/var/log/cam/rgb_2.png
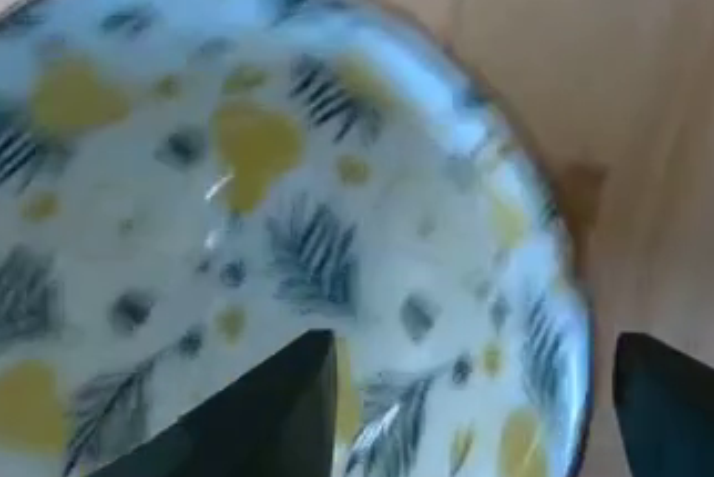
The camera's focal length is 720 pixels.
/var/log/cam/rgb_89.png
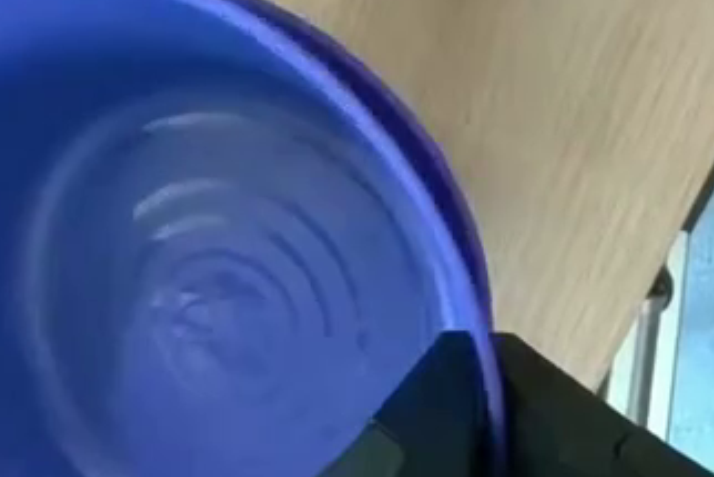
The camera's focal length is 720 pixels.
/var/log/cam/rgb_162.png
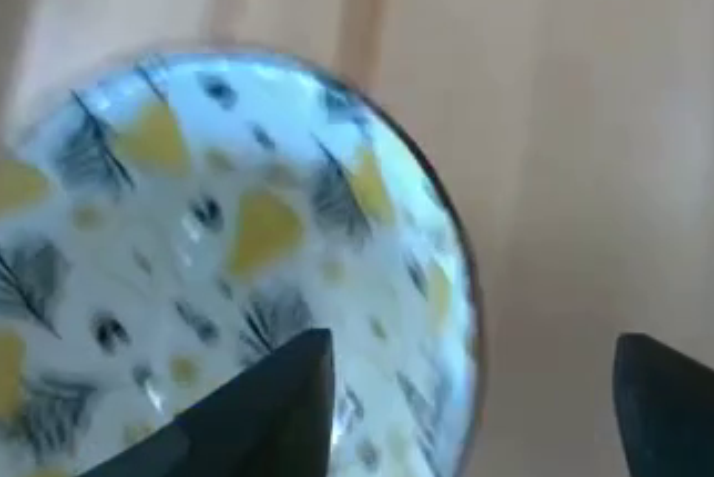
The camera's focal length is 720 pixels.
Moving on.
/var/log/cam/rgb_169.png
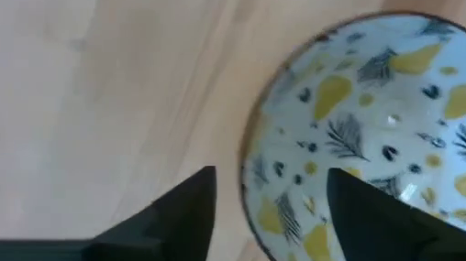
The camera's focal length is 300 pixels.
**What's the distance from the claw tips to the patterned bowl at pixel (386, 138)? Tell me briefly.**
The patterned bowl at pixel (386, 138) is 9.1 cm away.

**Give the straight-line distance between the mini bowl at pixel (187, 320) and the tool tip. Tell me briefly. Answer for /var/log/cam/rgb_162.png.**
roughly 10.1 cm

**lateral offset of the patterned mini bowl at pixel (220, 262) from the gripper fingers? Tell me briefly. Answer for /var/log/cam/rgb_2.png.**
Probably 5.4 cm to the left.

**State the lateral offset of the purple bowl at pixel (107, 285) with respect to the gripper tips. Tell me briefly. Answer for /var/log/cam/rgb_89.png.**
Looks like 7.4 cm to the left.

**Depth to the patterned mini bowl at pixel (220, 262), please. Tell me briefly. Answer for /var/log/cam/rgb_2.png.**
I'd say 15.8 cm.

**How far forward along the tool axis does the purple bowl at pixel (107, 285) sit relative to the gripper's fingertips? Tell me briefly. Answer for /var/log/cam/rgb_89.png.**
Approx. 3.8 cm.

